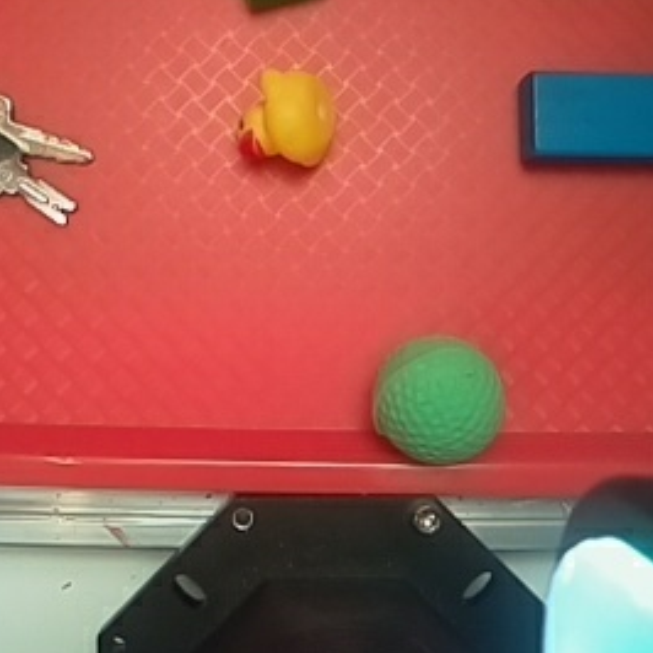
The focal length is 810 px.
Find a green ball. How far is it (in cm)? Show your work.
Pixel: (433, 401)
Edges: (374, 401), (504, 401)
Span in pixels = 504 - 374 = 130 px
True span ≈ 4.2 cm
Distance = focal length × true span / span in pixels = 810 × 4.2 / 130 = 26.2 cm
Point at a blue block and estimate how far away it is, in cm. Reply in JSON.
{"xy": [619, 121], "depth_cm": 27.6}
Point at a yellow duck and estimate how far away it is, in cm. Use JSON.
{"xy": [288, 121], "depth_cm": 26.7}
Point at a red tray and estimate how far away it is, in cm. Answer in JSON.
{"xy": [138, 327], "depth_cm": 29.0}
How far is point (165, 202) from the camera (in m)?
0.29
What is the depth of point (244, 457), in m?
0.27
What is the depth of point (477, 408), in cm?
25.8
